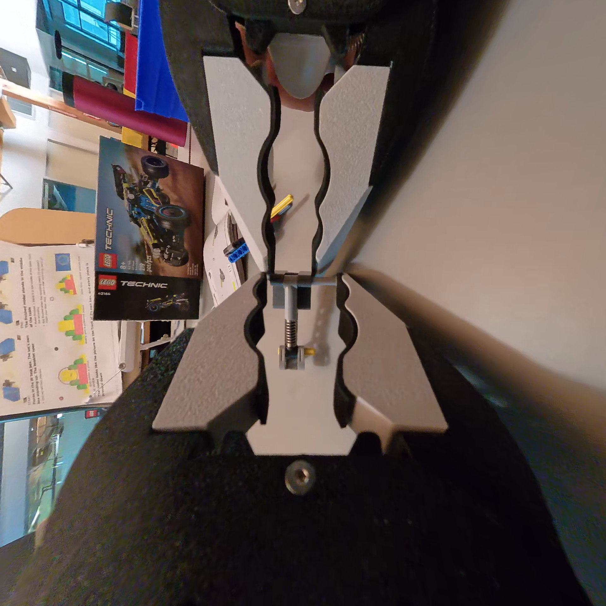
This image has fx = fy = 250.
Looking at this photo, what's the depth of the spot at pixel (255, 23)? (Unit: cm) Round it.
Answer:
Approx. 9 centimetres.
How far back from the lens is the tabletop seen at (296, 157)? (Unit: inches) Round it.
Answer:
Approx. 8 inches.
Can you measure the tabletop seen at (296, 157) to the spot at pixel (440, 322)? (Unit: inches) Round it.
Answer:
Approx. 7 inches.
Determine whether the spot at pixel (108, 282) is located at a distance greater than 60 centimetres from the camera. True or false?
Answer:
False.
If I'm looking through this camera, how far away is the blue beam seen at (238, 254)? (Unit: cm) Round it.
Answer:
Approx. 23 centimetres.
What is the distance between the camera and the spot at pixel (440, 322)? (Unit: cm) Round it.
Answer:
Approx. 11 centimetres.
